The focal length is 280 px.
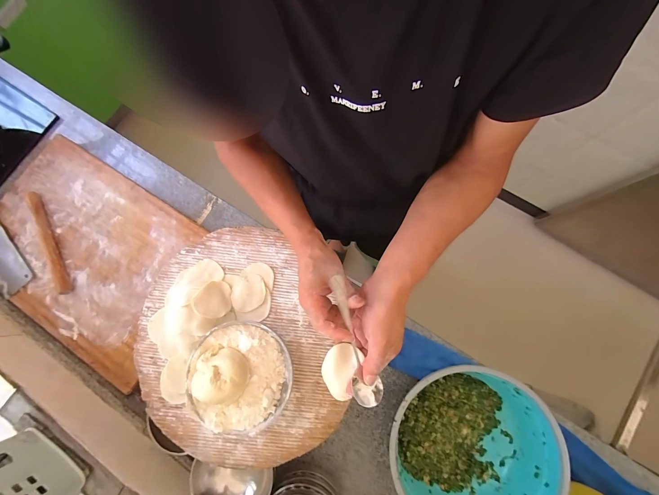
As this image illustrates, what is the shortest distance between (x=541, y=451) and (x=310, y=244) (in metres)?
0.572

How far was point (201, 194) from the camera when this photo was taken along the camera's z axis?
2.328ft

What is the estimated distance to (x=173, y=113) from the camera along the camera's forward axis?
179.3cm

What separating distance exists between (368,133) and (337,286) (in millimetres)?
179

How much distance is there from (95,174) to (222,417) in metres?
0.677

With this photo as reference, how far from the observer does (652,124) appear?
780 millimetres

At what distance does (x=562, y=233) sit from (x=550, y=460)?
1182 mm

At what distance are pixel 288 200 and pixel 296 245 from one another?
0.071 metres

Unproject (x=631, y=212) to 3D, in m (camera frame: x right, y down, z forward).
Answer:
(1.252, -0.146, 1.157)

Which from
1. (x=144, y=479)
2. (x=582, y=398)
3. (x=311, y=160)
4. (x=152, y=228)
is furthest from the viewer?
(x=582, y=398)

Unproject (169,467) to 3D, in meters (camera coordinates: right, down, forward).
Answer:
(-0.315, 0.433, 0.551)

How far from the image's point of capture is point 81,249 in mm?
677

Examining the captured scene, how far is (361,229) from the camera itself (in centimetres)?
55.4

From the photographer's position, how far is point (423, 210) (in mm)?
380

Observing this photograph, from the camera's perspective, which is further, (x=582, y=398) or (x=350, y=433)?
(x=582, y=398)

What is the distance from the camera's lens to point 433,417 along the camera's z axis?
539 millimetres

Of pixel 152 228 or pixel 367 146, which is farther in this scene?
pixel 152 228

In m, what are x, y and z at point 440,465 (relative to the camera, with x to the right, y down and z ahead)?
(0.213, 0.419, 0.538)

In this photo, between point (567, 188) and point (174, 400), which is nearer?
point (174, 400)

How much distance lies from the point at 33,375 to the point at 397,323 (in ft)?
2.374

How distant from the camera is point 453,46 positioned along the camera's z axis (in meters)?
0.219

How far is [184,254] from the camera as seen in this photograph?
560 millimetres

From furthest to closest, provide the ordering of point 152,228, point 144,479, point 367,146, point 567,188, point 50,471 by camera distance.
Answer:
1. point 567,188
2. point 152,228
3. point 144,479
4. point 50,471
5. point 367,146
